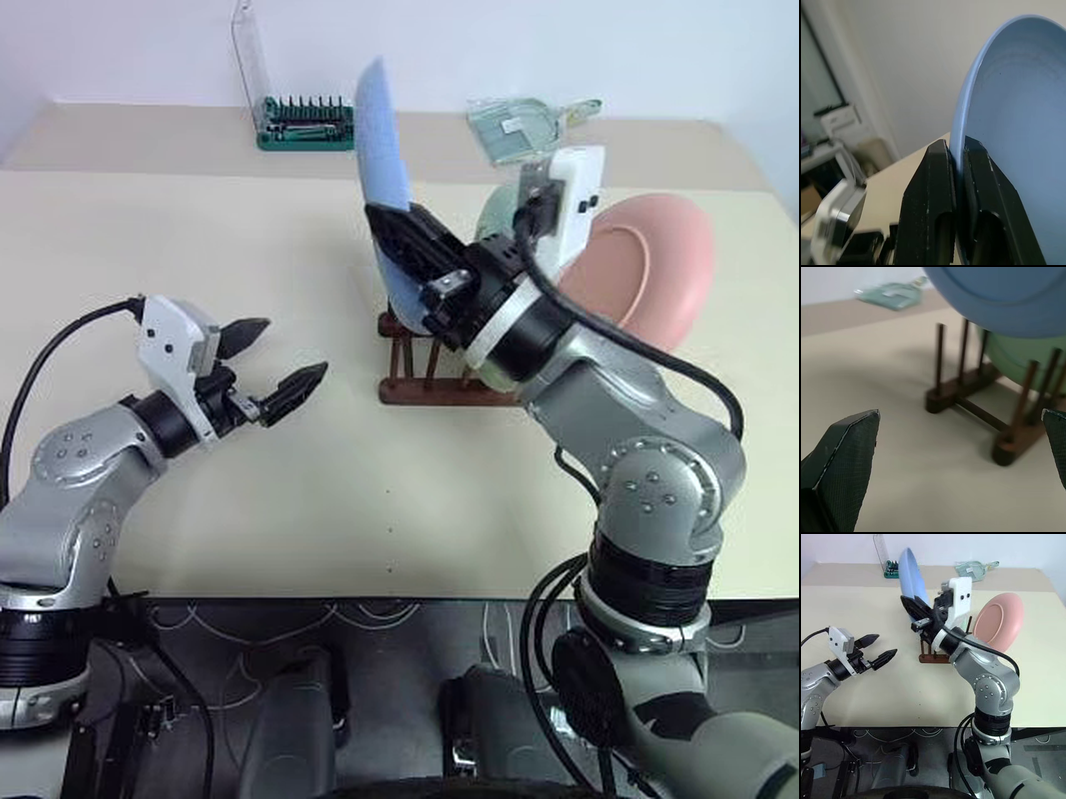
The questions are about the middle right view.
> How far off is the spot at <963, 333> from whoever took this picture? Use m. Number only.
0.263
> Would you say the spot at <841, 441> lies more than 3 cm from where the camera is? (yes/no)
yes
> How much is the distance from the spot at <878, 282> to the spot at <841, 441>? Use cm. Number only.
73.5
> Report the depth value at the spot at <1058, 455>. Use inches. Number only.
3.5
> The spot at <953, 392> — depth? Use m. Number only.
0.267
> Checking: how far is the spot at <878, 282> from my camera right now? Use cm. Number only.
69.6
